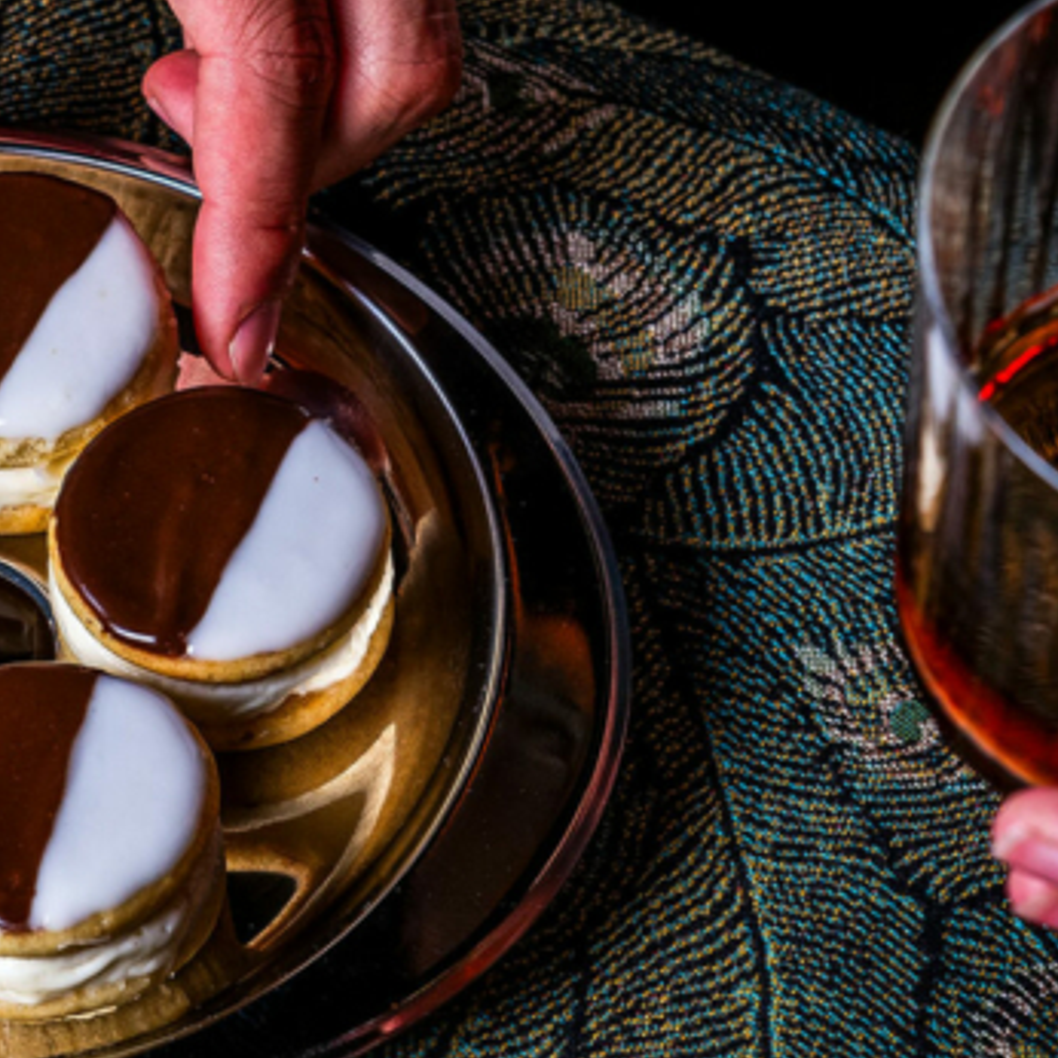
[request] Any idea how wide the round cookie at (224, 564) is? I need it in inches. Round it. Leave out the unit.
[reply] 2
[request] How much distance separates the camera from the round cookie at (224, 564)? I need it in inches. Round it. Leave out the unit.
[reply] 20
